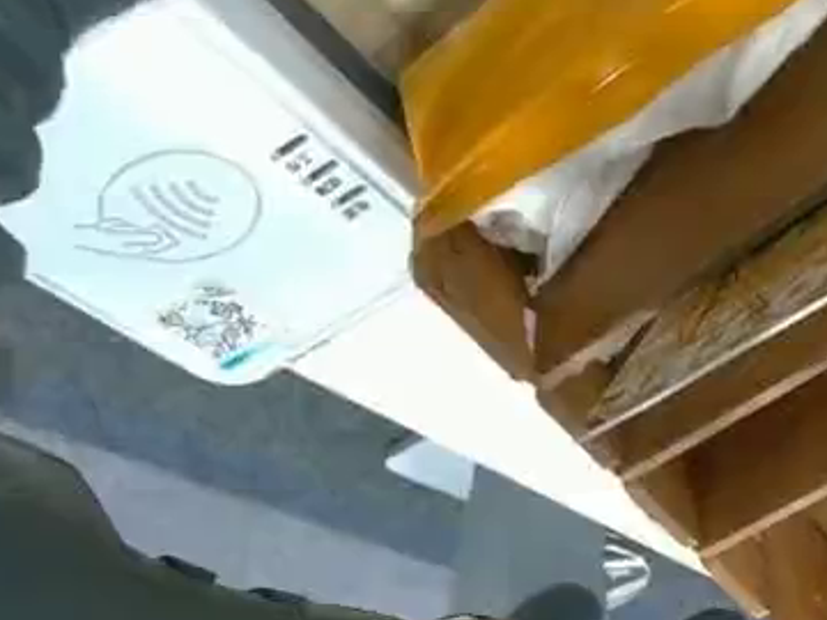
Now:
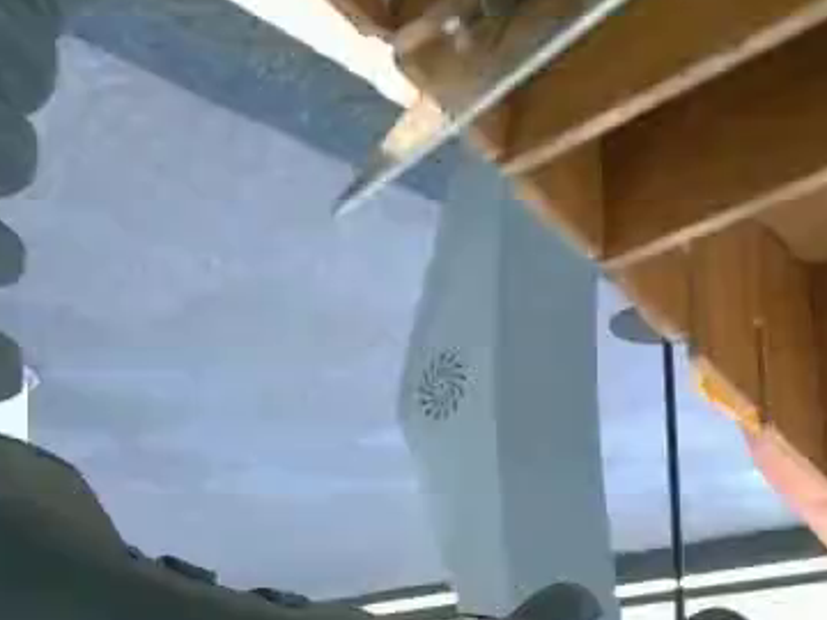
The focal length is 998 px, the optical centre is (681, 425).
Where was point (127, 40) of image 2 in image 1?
[155, 452]
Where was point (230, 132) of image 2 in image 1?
[246, 524]
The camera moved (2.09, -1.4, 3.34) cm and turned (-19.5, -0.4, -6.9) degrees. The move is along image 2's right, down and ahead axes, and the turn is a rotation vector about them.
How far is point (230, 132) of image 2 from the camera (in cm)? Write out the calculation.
In image 1: (246, 524)
Lens distortion: small
With the camera's turn undone = (246, 524) rotated by (19.5, 0.4, 6.9) degrees = (252, 125)
Shift in x = 252 - 230 = 22 px
Pixels from centre = 252 - 681 = -429 px
Depth = (focal length × move right - pixels from centre × move ahead) / shift = (998 × 2.09 - (-429) × 3.34) / 22 = (2085.82 - (-1432.86)) / 22 = 3518.68 / 22 = 159.9 cm
